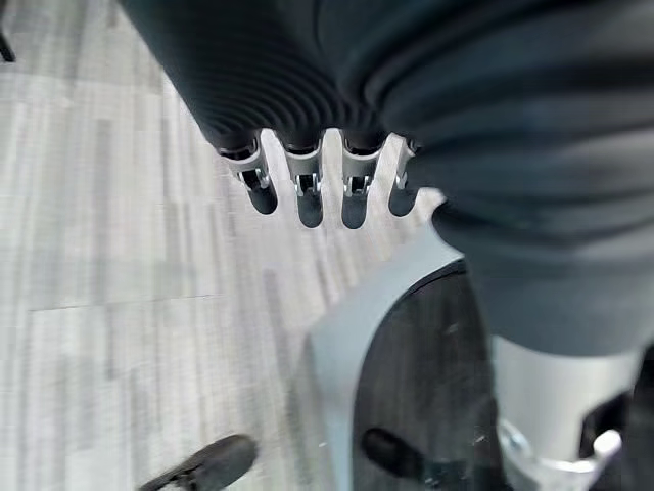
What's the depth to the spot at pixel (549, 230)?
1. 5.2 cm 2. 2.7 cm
1. 5.2 cm
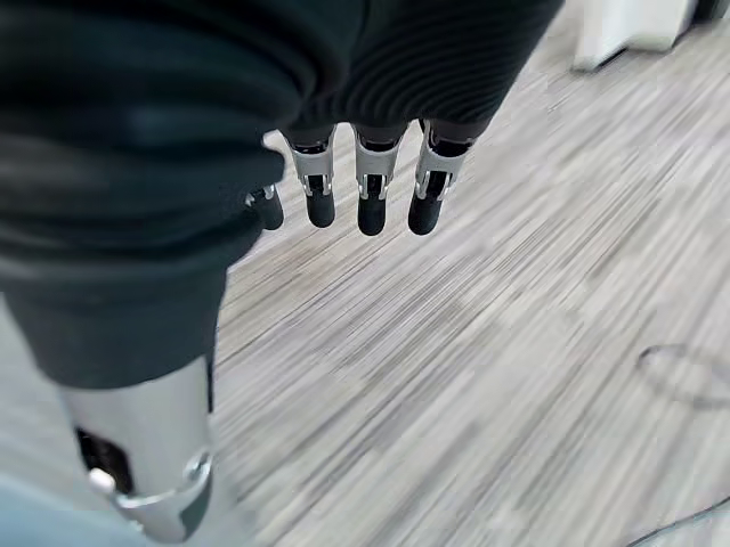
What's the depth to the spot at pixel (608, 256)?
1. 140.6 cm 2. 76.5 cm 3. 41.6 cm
2. 76.5 cm
